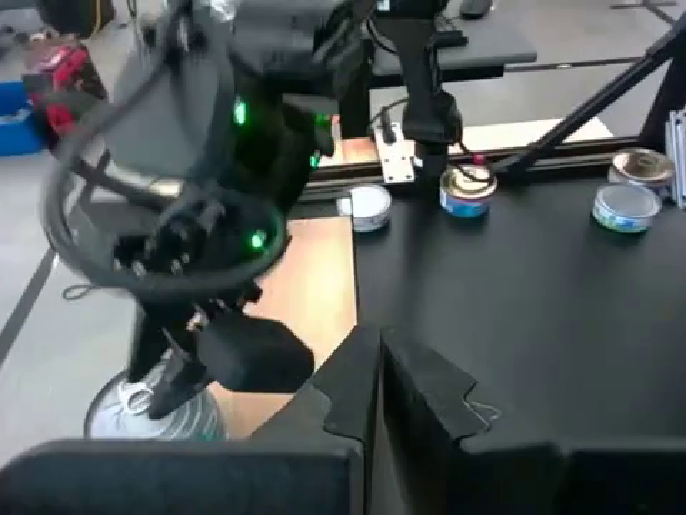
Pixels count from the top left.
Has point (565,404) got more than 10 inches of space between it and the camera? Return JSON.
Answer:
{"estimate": true}
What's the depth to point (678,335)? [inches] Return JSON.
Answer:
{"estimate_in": 22.3}
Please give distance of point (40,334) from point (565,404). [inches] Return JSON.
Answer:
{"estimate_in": 73.0}
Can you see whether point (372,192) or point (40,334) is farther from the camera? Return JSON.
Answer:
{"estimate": "point (40,334)"}
